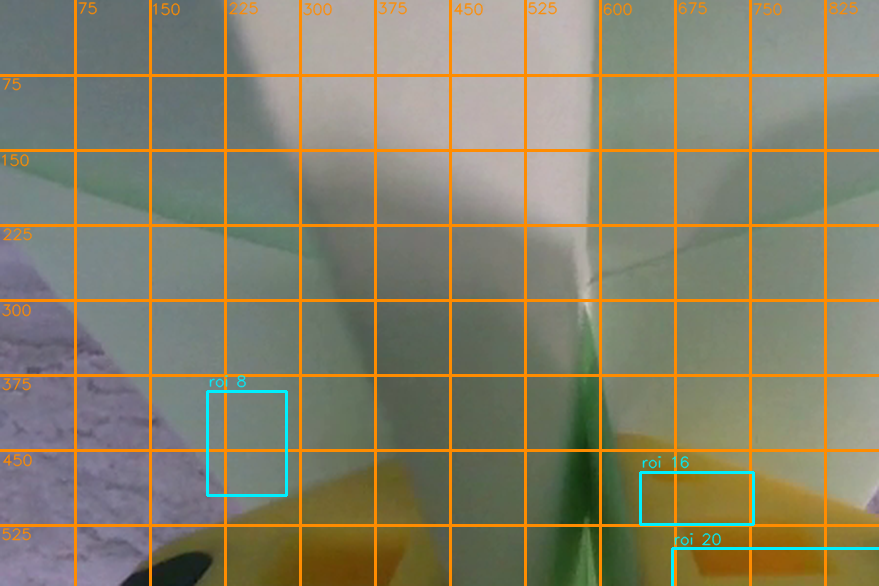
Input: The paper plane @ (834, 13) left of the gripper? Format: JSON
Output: {"estimate": false}
